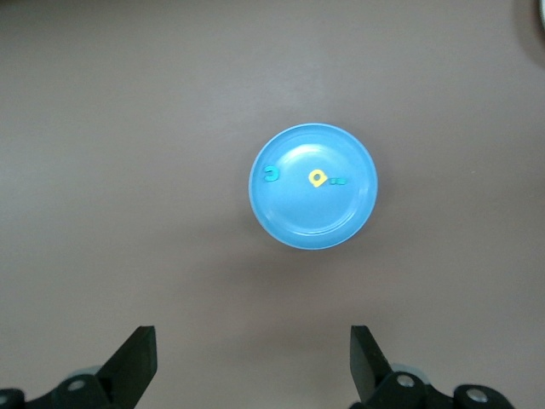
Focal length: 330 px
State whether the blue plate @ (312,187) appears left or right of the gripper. right
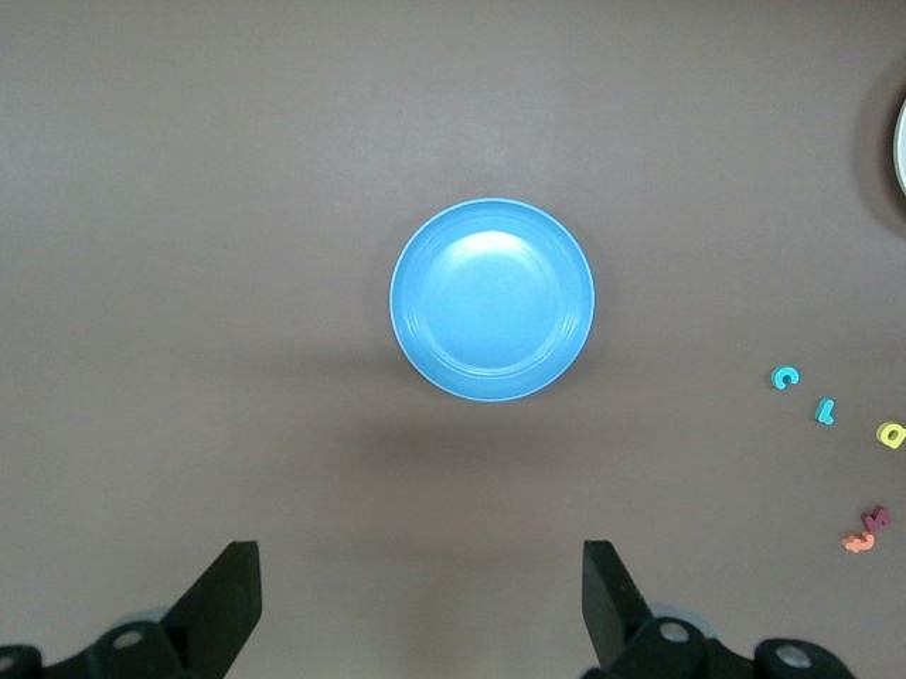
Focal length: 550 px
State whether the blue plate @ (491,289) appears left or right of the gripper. right
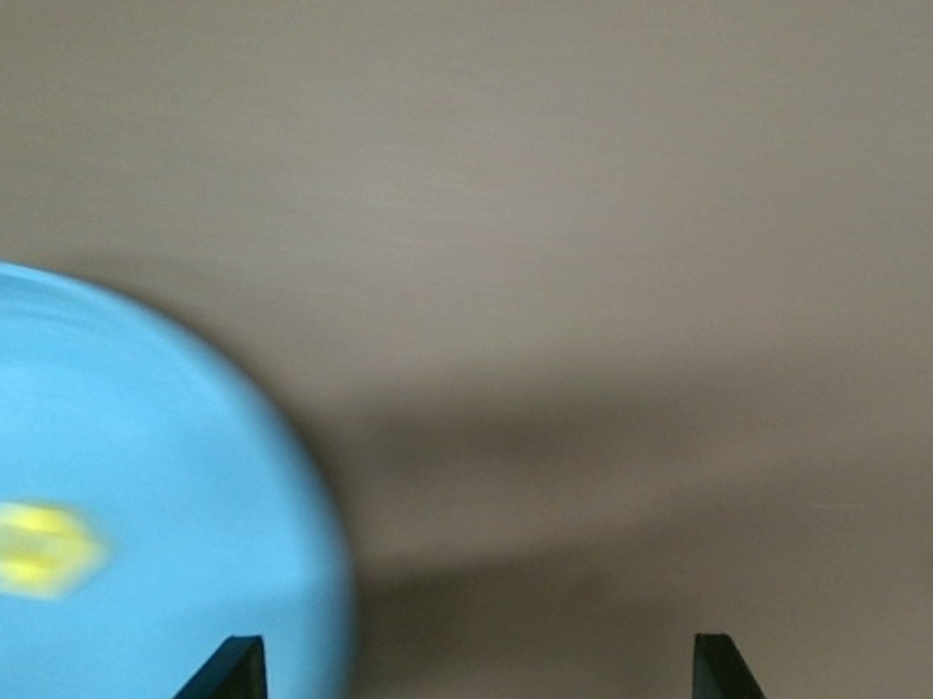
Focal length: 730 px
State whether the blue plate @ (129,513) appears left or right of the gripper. left
